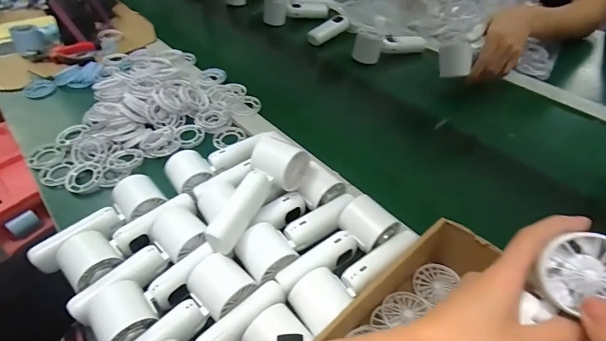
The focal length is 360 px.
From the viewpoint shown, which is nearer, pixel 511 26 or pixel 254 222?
pixel 254 222

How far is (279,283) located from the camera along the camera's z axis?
375 millimetres

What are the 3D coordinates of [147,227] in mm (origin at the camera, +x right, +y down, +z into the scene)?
(-186, 67, 430)

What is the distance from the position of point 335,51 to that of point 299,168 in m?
0.49

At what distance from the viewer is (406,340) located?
237 millimetres

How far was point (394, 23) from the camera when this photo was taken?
83.9 cm

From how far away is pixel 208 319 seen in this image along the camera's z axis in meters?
0.37

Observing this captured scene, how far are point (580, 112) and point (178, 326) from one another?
698mm

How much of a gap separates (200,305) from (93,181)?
0.923 ft

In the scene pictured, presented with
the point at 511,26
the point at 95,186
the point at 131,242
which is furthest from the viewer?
the point at 511,26

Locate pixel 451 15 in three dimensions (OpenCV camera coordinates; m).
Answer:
(0.328, -0.341, 0.794)

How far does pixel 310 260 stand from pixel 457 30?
649 mm

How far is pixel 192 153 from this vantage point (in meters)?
0.50

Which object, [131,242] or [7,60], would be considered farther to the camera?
[7,60]

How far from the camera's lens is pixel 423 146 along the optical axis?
25.14 inches

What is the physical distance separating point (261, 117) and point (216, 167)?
162mm

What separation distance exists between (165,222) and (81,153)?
233 mm

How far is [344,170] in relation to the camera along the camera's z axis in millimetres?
646

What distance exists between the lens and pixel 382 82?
0.77 m

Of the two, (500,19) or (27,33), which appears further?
(27,33)

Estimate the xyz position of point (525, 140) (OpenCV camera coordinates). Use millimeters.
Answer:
(363, -48, 587)

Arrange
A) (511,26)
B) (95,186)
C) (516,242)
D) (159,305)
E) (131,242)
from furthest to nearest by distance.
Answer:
(511,26) → (95,186) → (131,242) → (159,305) → (516,242)

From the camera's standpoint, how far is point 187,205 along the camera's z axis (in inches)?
18.09
